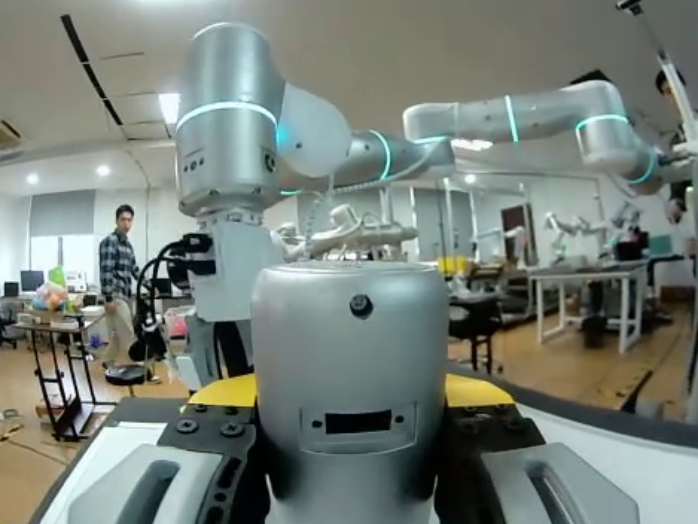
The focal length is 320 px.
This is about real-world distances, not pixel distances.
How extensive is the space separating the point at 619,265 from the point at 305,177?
3579 millimetres

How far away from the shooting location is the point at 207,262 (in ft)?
0.718

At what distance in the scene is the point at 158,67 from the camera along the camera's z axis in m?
1.828

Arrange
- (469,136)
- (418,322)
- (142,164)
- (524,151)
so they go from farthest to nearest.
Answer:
(524,151), (142,164), (469,136), (418,322)

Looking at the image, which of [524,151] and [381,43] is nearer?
[381,43]

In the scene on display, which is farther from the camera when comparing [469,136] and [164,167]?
[164,167]

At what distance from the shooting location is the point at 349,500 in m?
0.065

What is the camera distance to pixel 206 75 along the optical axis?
0.222m

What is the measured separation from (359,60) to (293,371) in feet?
8.895

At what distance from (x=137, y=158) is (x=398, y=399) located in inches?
173.47

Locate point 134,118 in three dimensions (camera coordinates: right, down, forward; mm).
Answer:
(-2254, -1447, 2471)

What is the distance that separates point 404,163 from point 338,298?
51.9 cm

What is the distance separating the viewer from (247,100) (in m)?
0.235

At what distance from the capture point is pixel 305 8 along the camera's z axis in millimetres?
1542

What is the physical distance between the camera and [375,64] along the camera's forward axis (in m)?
2.278

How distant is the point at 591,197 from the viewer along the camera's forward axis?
3.793 metres

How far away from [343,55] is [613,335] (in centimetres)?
381.3

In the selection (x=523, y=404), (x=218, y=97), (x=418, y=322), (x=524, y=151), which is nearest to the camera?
(x=418, y=322)

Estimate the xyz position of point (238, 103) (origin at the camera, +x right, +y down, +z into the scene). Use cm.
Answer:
(-9.4, -13.2, 22.9)

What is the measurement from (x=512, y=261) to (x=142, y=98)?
17.983ft

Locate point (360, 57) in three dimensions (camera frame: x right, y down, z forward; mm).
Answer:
(88, -1651, 2163)

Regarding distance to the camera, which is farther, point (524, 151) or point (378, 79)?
point (524, 151)

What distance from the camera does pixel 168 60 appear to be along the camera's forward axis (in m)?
1.781
